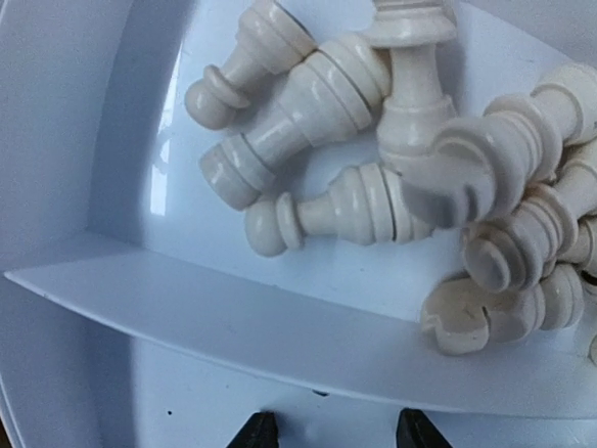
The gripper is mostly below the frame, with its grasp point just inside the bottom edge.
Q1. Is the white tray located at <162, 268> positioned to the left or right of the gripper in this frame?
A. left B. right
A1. A

